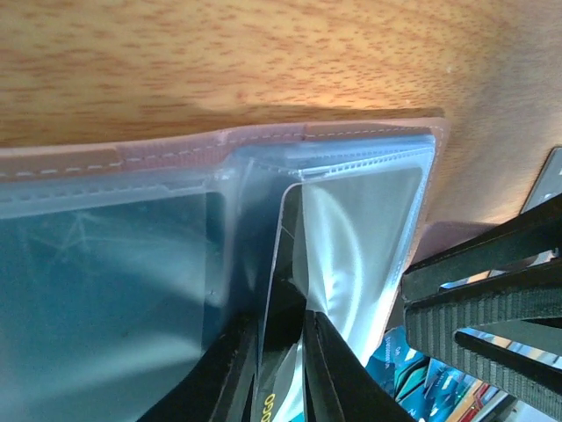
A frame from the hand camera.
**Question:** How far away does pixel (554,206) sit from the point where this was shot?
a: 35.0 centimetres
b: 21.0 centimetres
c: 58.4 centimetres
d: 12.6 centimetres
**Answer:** d

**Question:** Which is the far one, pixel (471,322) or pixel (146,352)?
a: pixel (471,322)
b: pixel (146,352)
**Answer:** a

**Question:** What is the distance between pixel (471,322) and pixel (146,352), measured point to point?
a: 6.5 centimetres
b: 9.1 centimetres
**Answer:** b

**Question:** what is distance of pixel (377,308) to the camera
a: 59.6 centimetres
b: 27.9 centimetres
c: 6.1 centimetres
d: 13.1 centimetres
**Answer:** d

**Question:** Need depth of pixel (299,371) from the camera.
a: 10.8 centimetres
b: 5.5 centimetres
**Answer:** a

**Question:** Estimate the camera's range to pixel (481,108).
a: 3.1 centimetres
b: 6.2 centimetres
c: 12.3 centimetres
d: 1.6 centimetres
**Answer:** c

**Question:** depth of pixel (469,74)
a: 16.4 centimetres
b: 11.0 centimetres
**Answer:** b

